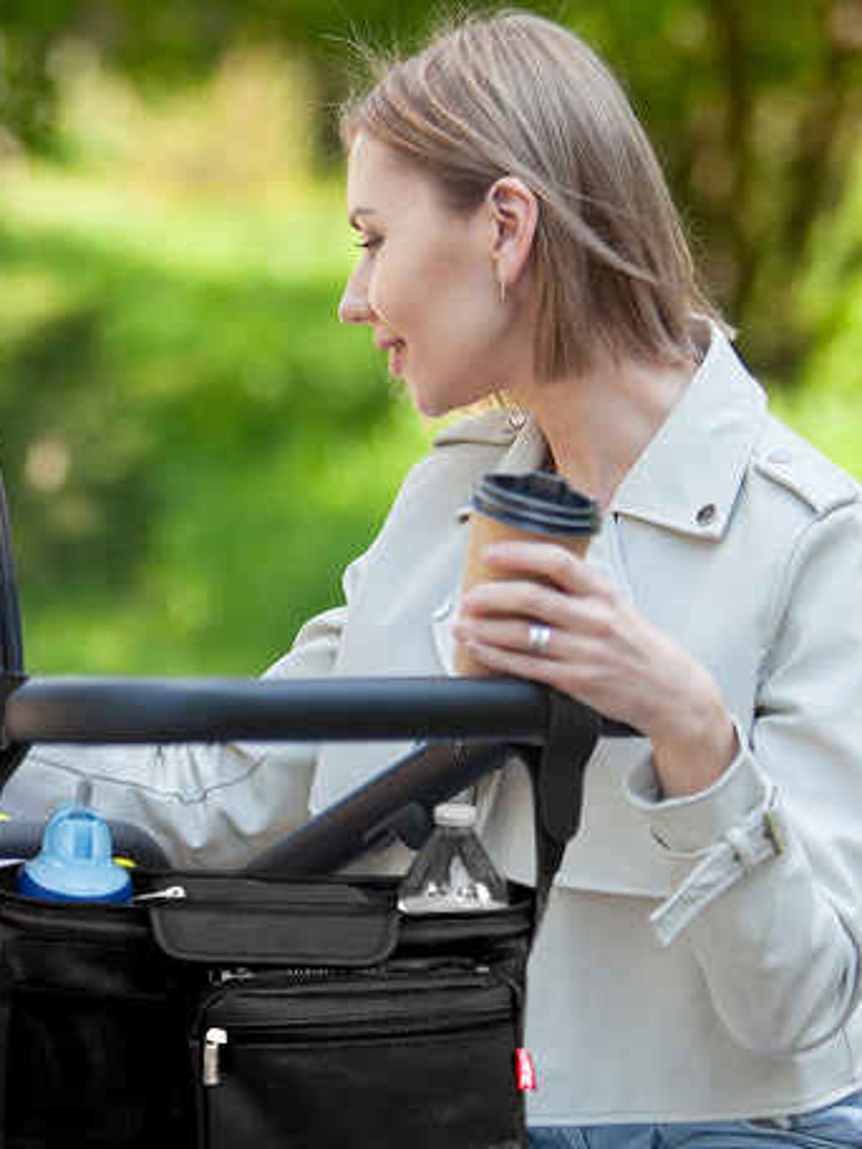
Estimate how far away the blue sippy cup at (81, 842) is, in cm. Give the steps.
Endpoints: (81, 781), (81, 902)
Actual size ≈ 7.3 cm
Size in the image = 902 - 781 = 121 px
Focal length ≈ 5840 px
Depth = focal length × actual size / size in the image = 5840 × 7.3 / 121 = 352.3 cm
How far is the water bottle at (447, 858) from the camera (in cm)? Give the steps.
Endpoints: (453, 801), (453, 913)
Actual size ≈ 6.8 cm
Size in the image = 913 - 801 = 112 px
Depth = focal length × actual size / size in the image = 5840 × 6.8 / 112 = 354.6 cm
